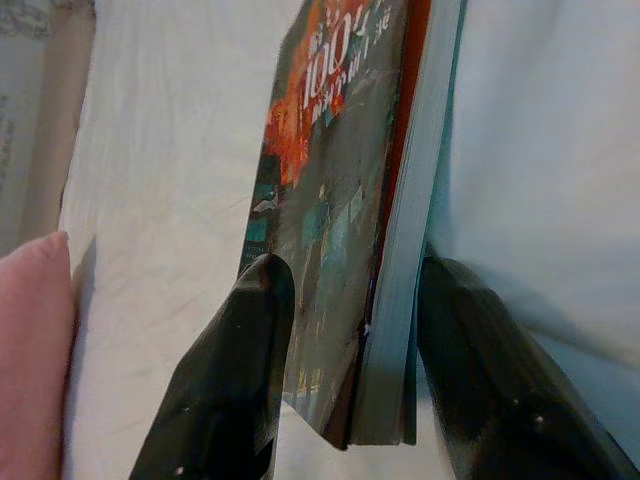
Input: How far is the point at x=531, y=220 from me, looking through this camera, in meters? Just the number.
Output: 0.094
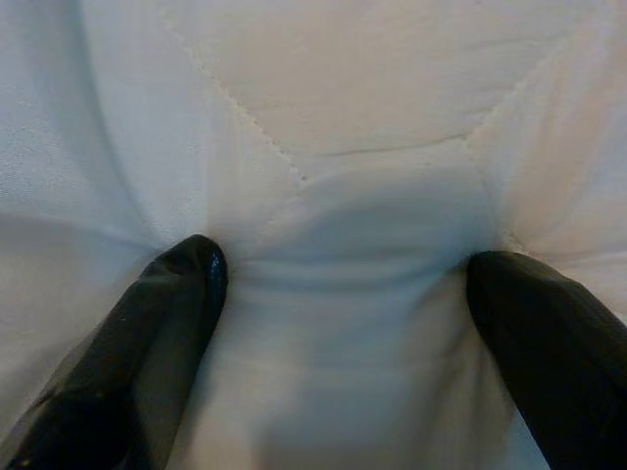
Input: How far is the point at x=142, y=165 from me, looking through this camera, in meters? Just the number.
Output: 0.092
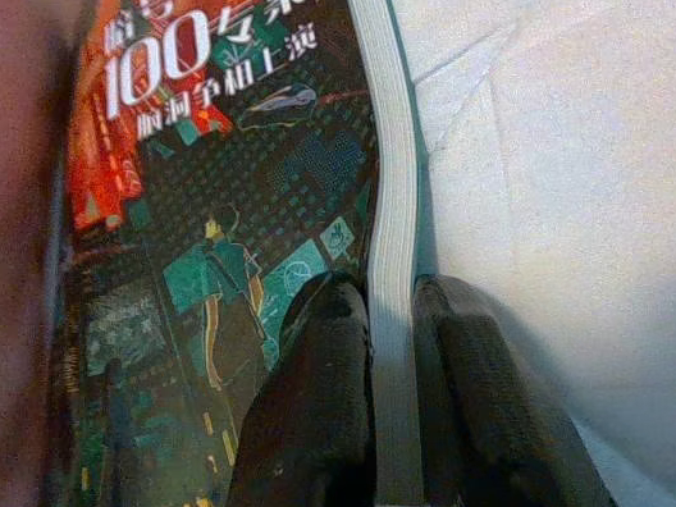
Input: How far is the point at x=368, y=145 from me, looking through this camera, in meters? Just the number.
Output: 0.114
